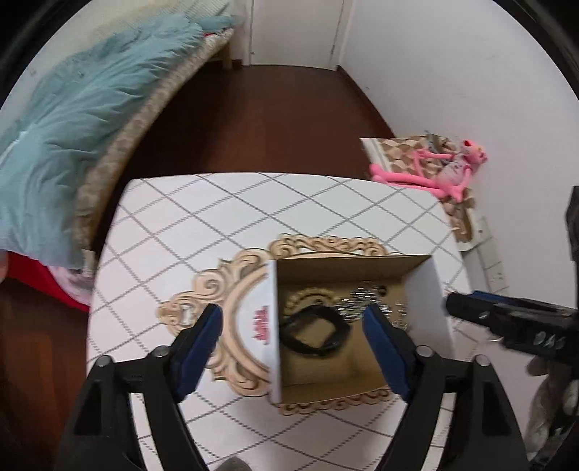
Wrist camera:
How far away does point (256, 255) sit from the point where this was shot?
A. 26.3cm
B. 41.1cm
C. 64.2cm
A. 26.3cm
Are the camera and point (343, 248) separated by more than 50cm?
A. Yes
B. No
B. No
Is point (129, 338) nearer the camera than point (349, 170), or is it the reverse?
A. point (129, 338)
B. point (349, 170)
A. point (129, 338)
